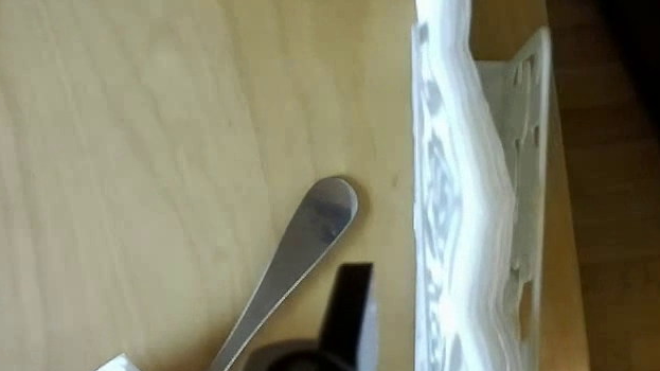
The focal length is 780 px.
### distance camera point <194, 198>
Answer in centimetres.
around 37.0 centimetres

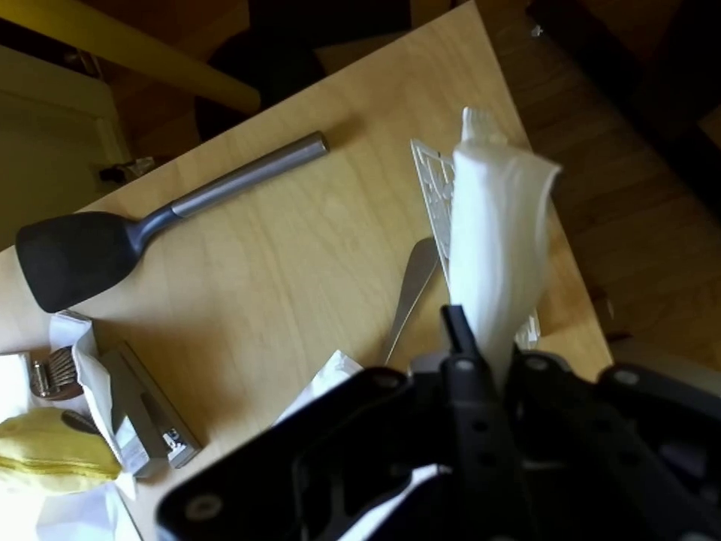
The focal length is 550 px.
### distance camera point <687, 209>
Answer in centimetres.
around 107.9 centimetres

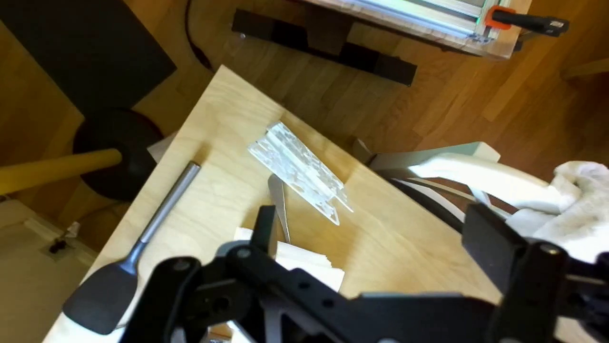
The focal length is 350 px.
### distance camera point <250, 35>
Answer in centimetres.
around 118.3 centimetres

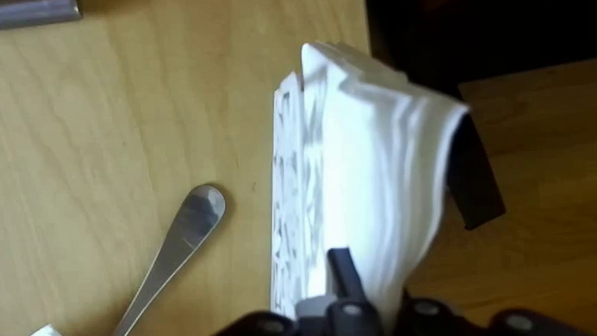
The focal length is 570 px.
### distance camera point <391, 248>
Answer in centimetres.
around 14.7 centimetres

